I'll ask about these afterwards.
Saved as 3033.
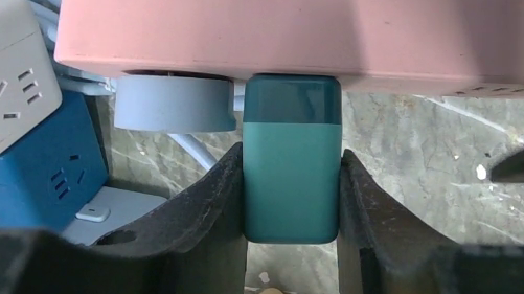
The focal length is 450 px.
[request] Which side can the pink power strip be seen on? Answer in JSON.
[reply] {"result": "right"}
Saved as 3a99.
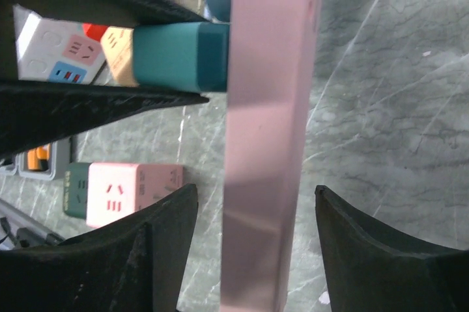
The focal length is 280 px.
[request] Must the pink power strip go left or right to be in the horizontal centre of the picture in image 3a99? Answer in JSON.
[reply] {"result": "right"}
